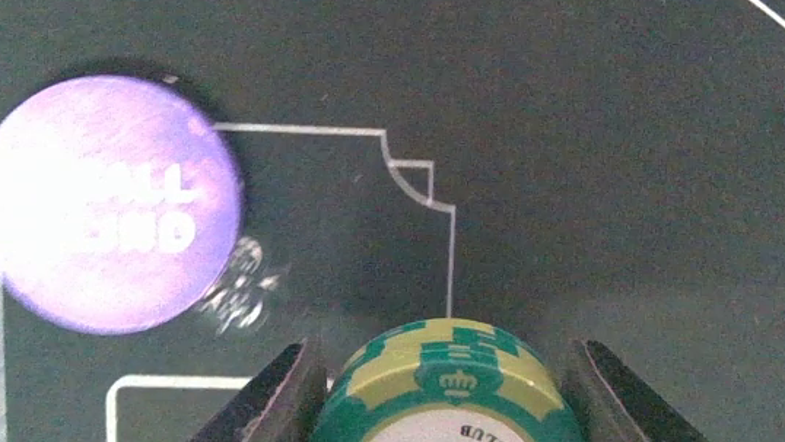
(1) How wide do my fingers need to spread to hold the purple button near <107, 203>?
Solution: 4.8 centimetres.
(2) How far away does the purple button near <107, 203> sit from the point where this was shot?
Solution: 10.6 centimetres.
